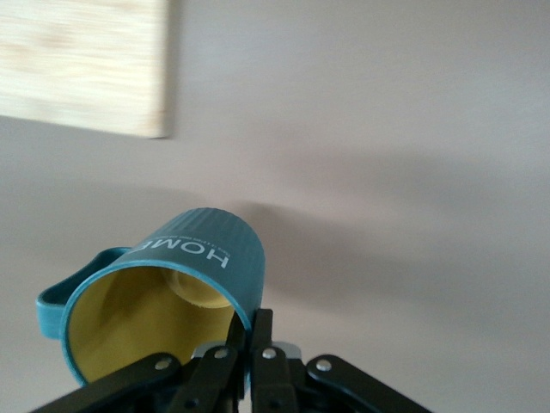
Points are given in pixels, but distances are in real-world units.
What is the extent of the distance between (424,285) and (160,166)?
0.811 feet

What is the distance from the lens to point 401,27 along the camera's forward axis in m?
0.233

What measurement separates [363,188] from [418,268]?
85mm

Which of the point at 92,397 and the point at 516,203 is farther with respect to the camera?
the point at 516,203

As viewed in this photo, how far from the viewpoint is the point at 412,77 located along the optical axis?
0.792 ft

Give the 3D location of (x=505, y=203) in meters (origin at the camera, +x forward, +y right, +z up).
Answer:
(0.260, 0.181, 0.003)

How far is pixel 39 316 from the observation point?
0.489 ft

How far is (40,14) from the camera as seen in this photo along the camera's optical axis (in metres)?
0.239

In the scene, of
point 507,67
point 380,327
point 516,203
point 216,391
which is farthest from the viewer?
point 380,327

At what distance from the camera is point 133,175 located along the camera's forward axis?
28.3 centimetres

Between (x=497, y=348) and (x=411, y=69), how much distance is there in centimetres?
25.5

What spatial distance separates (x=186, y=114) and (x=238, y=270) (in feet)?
0.544

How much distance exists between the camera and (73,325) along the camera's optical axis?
140 mm

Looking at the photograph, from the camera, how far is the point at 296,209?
0.278 metres

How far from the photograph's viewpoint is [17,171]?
0.292m

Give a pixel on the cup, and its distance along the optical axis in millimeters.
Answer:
(202, 258), 134 millimeters

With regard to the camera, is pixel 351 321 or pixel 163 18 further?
pixel 351 321

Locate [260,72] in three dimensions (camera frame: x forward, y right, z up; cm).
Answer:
(25.0, -1.2, 10.2)
